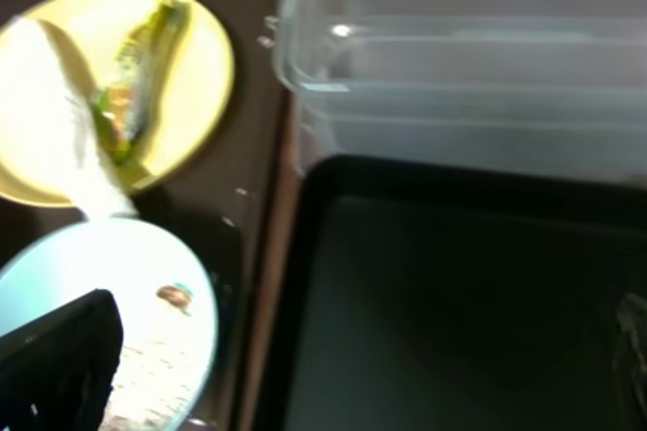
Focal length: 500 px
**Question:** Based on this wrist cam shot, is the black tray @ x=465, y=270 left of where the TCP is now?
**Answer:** No.

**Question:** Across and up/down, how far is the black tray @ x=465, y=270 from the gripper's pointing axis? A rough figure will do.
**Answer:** Right 6 cm and down 11 cm.

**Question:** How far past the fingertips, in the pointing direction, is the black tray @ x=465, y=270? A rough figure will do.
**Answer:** 17 cm.

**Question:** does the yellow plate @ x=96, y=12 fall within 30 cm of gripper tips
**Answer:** No.

